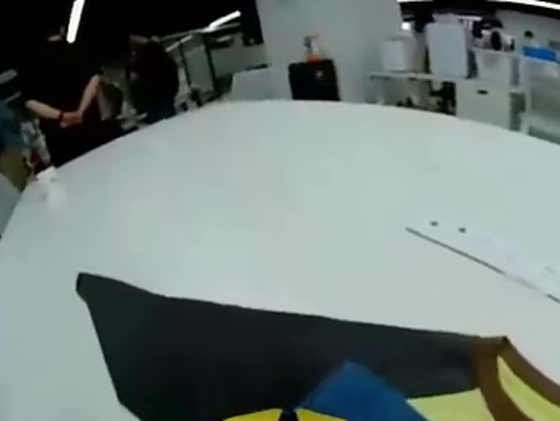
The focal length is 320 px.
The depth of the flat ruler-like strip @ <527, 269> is 0.253 metres.
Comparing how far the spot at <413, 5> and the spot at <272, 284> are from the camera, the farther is the spot at <413, 5>.
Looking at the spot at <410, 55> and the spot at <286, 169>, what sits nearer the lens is the spot at <286, 169>.
